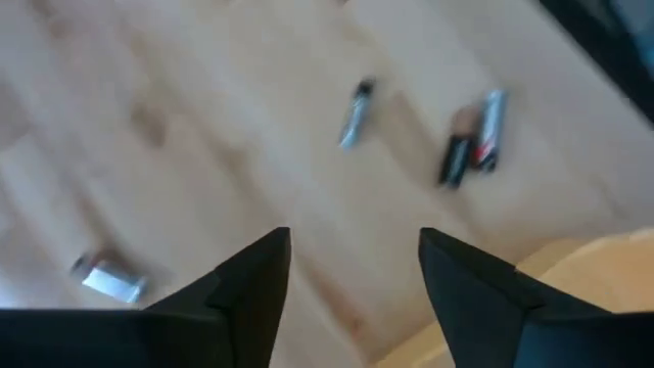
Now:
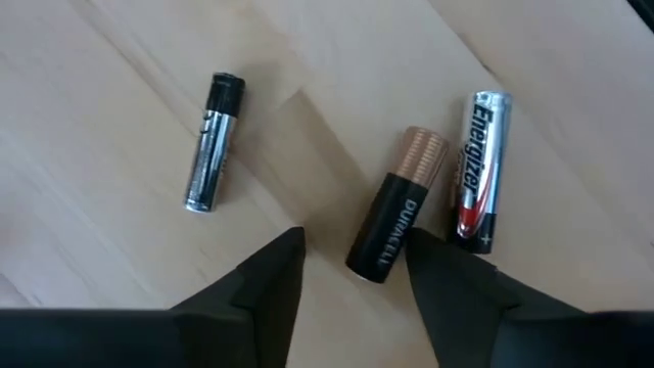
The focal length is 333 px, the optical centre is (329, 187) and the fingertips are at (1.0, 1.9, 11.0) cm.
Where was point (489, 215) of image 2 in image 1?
[494, 147]
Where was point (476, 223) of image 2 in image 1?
[486, 152]
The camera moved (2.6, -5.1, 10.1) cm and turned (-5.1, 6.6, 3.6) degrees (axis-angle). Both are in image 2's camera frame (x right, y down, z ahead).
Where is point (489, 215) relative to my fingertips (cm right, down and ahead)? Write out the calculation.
In image 1: (494, 147)
Lens distortion: small
With the camera's turn undone = (494, 147) rotated by (5.1, -6.6, -3.6) degrees = (447, 110)
Parallax in y = 110 - 215 = -105 px
Pixels from centre = 110 - 187 = -77 px
Depth = (focal length * move down - pixels from centre * move ahead) / parallax = (333 * (-5.1) - (-77) * 10.1) / (-105) = (-1698.3 - (-777.7)) / (-105) = -920.6 / (-105) = 8.8 cm
Right of the camera = (x - centre x) * depth / focal length = (489 - 329) * 8.8 / 333 = 4.2 cm
Down from the camera = (y - centre y) * depth / focal length = (215 - 187) * 8.8 / 333 = 0.7 cm
Offset = (right, down, depth) - fingertips = (4.2, 0.7, 8.8) - (1.0, 1.9, 11.0) = (3.2, -1.2, -2.2) cm
Would closing now pinch that exact spot? no
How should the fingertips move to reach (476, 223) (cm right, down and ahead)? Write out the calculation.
In image 1: (486, 152)
Lens distortion: small
With the camera's turn undone = (486, 152) rotated by (5.1, -6.6, -3.6) degrees = (440, 116)
Parallax in y = 116 - 223 = -107 px
Pixels from centre = 116 - 187 = -71 px
Depth = (focal length * move down - pixels from centre * move ahead) / parallax = (333 * (-5.1) - (-71) * 10.1) / (-107) = (-1698.3 - (-717.1)) / (-107) = -981.2 / (-107) = 9.2 cm
Right of the camera = (x - centre x) * depth / focal length = (476 - 329) * 9.2 / 333 = 4.1 cm
Down from the camera = (y - centre y) * depth / focal length = (223 - 187) * 9.2 / 333 = 1.0 cm
Offset = (right, down, depth) - fingertips = (4.1, 1.0, 9.2) - (1.0, 1.9, 11.0) = (3.1, -0.9, -1.8) cm
Would closing now pinch that exact spot? maybe
